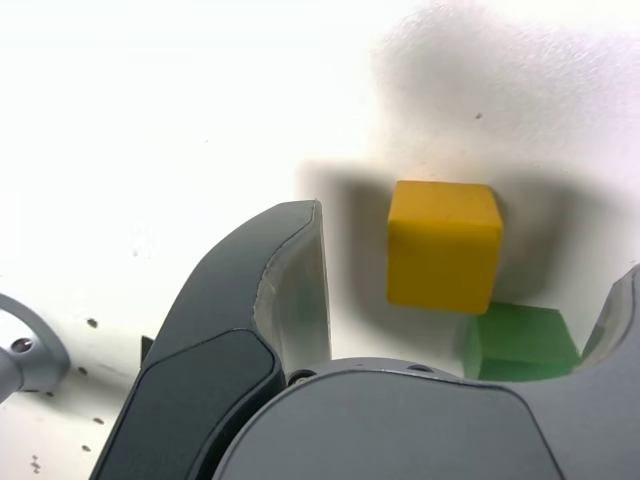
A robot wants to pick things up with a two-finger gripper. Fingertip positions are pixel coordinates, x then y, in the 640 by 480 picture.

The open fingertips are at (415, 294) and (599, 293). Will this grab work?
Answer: No

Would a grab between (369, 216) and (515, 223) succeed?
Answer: Yes

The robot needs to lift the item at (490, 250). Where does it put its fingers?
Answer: [[368, 227], [513, 238]]

